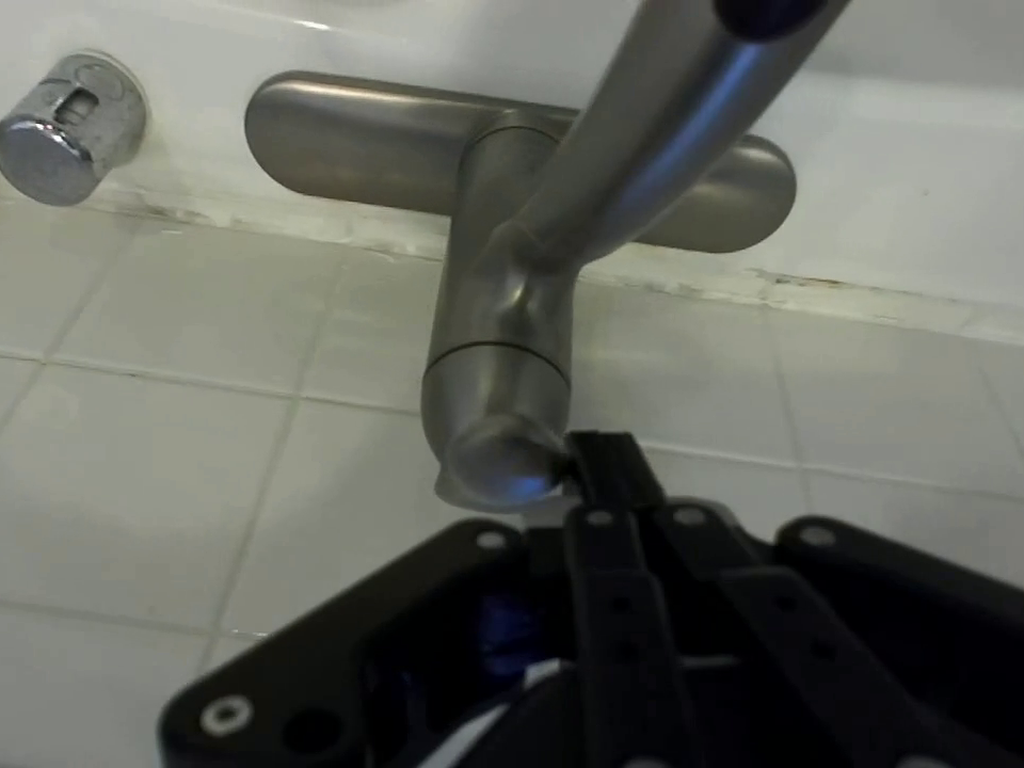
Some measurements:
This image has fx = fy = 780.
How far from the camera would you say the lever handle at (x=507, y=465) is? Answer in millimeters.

Around 237 mm.

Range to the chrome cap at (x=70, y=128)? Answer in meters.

Around 0.328 m.

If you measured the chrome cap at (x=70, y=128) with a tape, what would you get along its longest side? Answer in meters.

Approximately 0.075 m.

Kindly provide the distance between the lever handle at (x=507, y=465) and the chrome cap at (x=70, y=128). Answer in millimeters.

approx 240 mm

